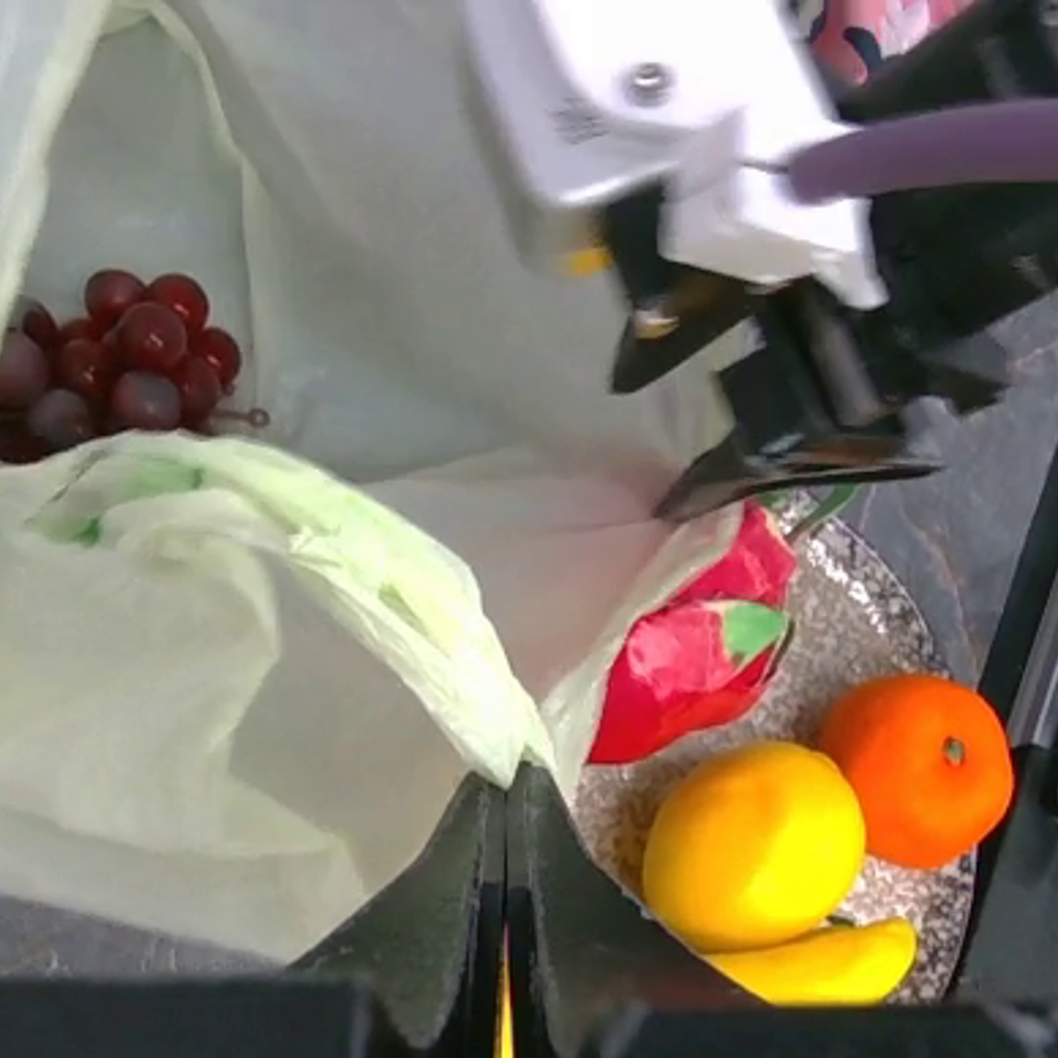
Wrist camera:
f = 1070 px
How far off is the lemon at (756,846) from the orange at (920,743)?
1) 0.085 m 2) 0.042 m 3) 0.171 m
1)
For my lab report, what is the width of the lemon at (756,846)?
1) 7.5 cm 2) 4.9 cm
1)
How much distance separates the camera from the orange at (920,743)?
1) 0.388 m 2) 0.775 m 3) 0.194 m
1)
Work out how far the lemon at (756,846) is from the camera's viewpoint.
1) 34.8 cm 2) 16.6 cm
1)
